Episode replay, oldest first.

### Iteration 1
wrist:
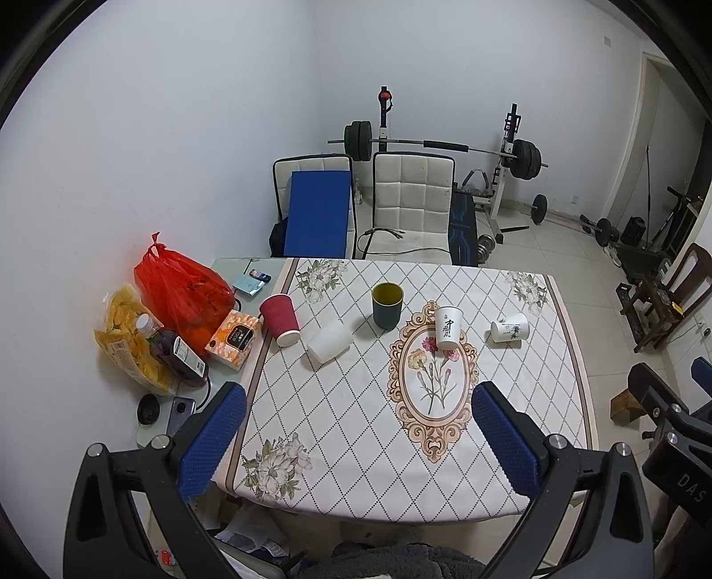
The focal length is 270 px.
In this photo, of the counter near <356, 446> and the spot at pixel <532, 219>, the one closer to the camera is the counter near <356, 446>.
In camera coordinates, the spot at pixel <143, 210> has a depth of 20.8 inches.

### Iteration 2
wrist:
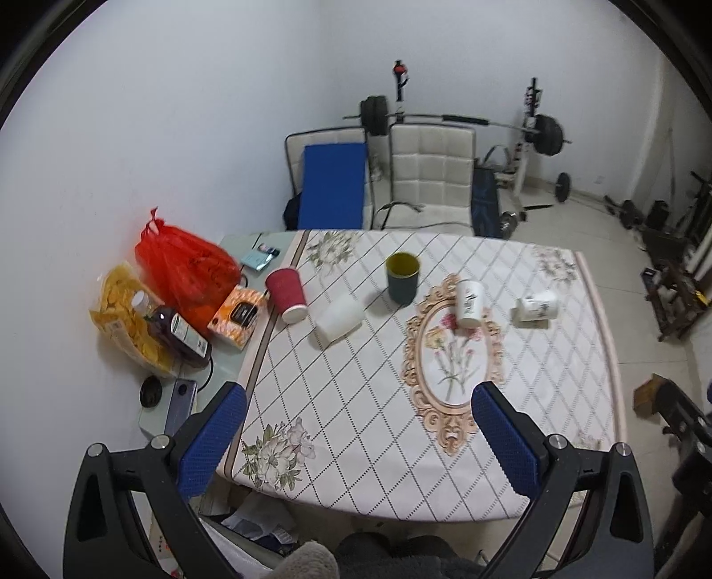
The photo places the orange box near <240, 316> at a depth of 22.8 inches.

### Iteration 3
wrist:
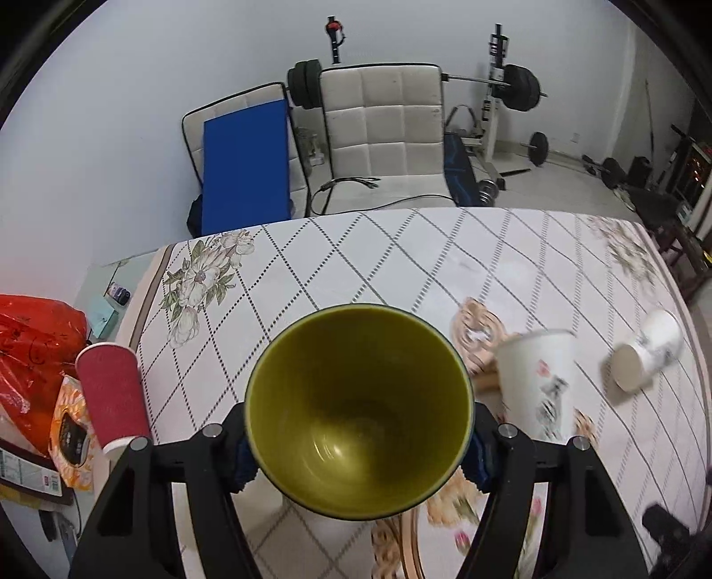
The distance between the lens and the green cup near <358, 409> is 4.5 inches.
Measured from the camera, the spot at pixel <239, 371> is 9.5 inches away.
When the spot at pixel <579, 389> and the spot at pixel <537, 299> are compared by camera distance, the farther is the spot at pixel <537, 299>.
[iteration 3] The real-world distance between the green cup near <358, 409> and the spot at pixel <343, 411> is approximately 0.3 inches.
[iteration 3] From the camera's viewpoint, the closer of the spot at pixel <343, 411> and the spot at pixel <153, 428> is the spot at pixel <343, 411>.
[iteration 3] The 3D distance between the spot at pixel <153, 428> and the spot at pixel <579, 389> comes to 17.2 inches.
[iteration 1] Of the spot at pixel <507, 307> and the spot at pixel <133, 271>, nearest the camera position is the spot at pixel <133, 271>.
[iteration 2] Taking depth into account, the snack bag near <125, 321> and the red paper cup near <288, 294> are 14.4 inches apart.
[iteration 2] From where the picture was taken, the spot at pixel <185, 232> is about 21.9 inches away.
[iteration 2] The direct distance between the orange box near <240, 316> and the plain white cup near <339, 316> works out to 9.0 inches.
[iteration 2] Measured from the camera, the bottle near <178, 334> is 18.7 inches away.
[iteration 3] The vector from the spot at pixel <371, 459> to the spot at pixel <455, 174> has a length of 60.1 inches.
